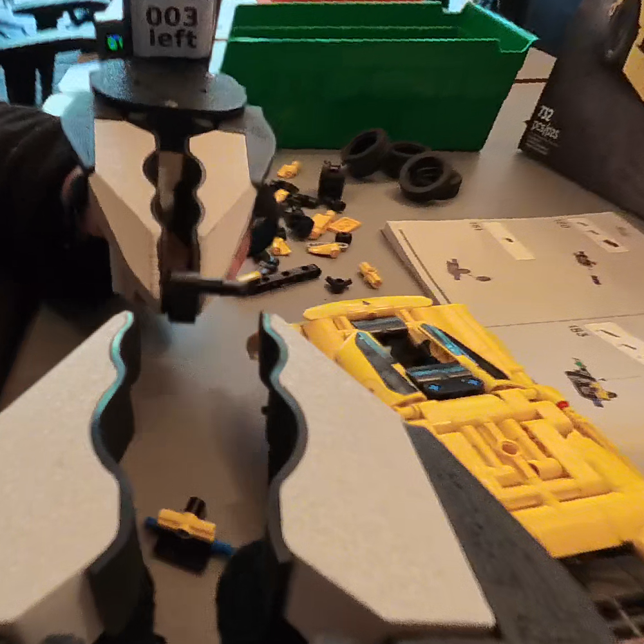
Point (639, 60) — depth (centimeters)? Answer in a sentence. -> Seen from the camera, point (639, 60) lies at a depth of 50.3 cm.
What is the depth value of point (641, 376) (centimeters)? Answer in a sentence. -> Looking through the camera, point (641, 376) is about 31.5 cm away.
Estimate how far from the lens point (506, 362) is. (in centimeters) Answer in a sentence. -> The distance between the lens and point (506, 362) is 25.9 cm.
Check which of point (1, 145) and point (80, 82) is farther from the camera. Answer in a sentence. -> Measured from the camera, the farther of point (1, 145) and point (80, 82) is point (80, 82).
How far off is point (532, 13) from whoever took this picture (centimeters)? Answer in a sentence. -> The distance from the camera to point (532, 13) is 125.9 cm.
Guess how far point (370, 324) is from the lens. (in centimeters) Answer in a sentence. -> Judging by eye, point (370, 324) is 26.2 cm from the camera.
